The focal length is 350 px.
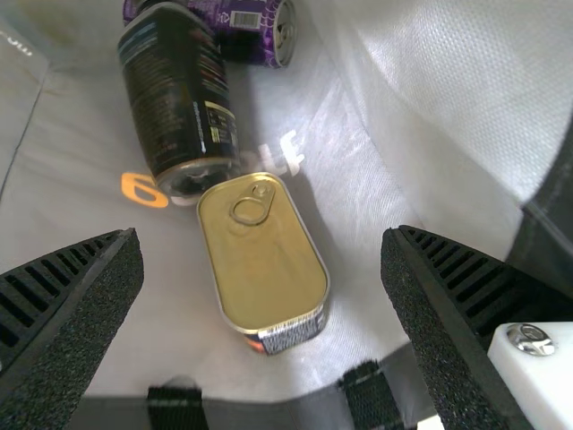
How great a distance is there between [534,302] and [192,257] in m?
0.217

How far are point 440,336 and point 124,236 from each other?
0.090 m

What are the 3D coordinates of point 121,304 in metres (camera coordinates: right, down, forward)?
(-0.047, 0.026, 0.100)

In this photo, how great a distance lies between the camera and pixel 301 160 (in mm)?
278

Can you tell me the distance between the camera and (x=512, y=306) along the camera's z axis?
0.074 meters

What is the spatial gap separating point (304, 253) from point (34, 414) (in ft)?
0.468

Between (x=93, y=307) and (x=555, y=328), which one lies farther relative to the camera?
(x=93, y=307)

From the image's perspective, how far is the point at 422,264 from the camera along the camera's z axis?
0.091 metres

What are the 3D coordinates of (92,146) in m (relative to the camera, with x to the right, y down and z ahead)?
(-0.168, -0.059, 0.301)

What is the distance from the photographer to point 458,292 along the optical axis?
0.080 meters

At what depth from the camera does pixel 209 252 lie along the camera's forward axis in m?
0.201

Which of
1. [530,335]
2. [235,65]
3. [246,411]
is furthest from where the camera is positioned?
[235,65]

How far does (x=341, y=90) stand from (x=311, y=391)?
0.770 ft

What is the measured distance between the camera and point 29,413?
0.200 feet

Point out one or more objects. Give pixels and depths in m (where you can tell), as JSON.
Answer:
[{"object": "purple can", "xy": [260, 28]}, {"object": "black drink", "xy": [175, 98]}, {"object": "gold tin", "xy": [260, 254], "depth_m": 0.197}]

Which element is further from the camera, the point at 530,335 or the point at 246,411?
the point at 246,411

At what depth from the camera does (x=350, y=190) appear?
0.856 feet

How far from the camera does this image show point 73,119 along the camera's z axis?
31.3 cm
